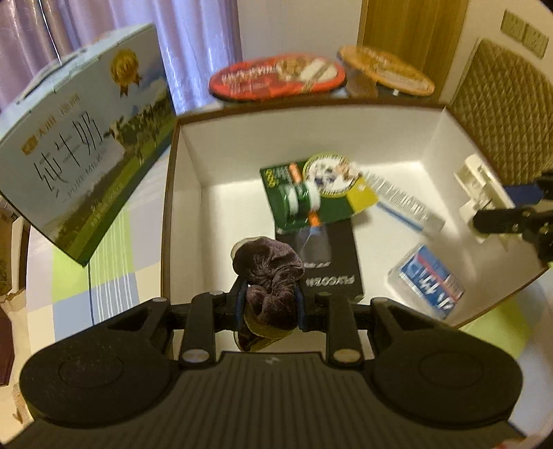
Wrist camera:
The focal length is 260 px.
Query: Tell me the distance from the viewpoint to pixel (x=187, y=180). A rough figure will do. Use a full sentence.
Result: The camera is separated from pixel (x=187, y=180) by 0.26 metres.
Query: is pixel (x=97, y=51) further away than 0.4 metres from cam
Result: No.
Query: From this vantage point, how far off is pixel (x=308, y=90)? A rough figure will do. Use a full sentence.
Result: Pixel (x=308, y=90) sits 0.32 metres from the camera.
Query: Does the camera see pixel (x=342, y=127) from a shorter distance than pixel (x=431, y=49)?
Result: Yes.
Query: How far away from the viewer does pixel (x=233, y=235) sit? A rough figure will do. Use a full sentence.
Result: Looking through the camera, pixel (x=233, y=235) is about 0.30 metres away.
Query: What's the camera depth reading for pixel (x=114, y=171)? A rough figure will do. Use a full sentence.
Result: The range from the camera to pixel (x=114, y=171) is 0.29 metres.
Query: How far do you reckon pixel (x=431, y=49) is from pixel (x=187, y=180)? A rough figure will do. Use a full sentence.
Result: The real-world distance between pixel (x=431, y=49) and pixel (x=187, y=180) is approximately 0.83 metres.
